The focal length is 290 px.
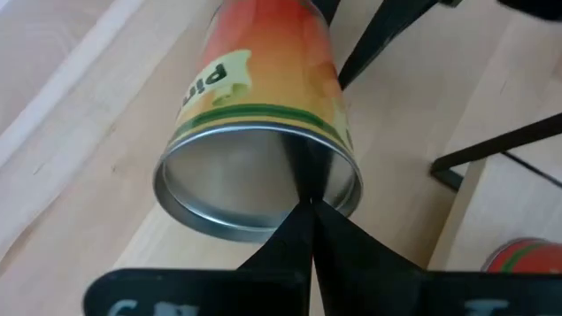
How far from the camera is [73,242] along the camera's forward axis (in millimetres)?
160

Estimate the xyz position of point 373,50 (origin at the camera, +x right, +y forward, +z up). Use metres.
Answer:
(0.046, 0.140, 0.053)

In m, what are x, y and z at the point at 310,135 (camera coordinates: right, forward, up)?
(0.009, 0.085, 0.007)

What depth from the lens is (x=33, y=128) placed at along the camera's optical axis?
16.5cm

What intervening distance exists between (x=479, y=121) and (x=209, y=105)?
20.0 centimetres

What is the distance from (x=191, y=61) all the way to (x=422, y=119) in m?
0.16

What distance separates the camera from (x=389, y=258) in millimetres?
62

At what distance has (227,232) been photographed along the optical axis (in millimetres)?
123

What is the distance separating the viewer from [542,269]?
121 millimetres

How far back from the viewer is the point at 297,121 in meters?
0.09

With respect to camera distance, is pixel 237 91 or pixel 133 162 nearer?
pixel 237 91

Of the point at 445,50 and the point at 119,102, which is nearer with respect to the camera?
the point at 119,102

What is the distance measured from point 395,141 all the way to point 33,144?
8.72 inches

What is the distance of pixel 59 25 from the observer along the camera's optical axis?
0.577 ft

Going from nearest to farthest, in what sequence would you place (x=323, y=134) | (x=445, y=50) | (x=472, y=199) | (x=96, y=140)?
(x=323, y=134) < (x=472, y=199) < (x=96, y=140) < (x=445, y=50)

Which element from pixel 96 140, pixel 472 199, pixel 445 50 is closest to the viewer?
pixel 472 199

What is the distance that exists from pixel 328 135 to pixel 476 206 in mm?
108

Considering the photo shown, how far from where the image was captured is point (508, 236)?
0.472 feet

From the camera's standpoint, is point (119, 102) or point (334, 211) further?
point (119, 102)

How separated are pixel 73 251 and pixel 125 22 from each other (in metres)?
0.14

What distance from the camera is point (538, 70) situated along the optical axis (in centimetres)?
21.6

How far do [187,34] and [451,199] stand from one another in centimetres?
20.6

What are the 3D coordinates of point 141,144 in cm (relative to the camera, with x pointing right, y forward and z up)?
(-8.4, 17.2, 0.8)
